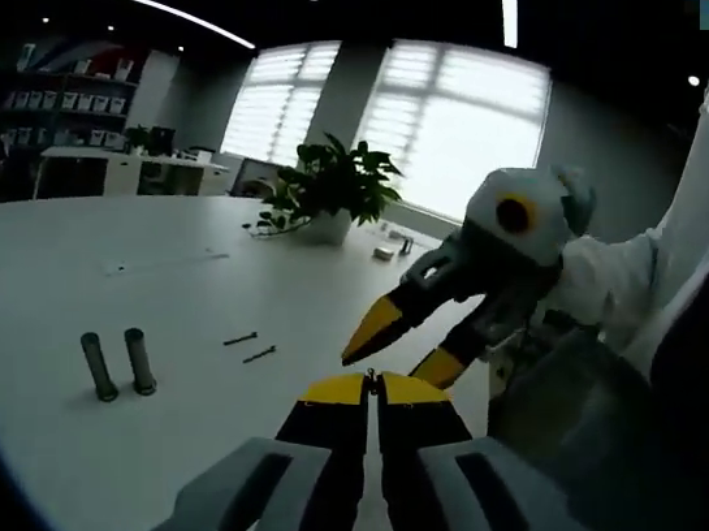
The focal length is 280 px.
Of the spot at pixel (x=259, y=163) and the spot at pixel (x=409, y=215), nearest the camera position is the spot at pixel (x=259, y=163).
The camera sees the spot at pixel (x=334, y=257) at a depth of 81.6 centimeters.
Looking through the camera, the spot at pixel (x=357, y=107) is about 257.7 centimeters away.
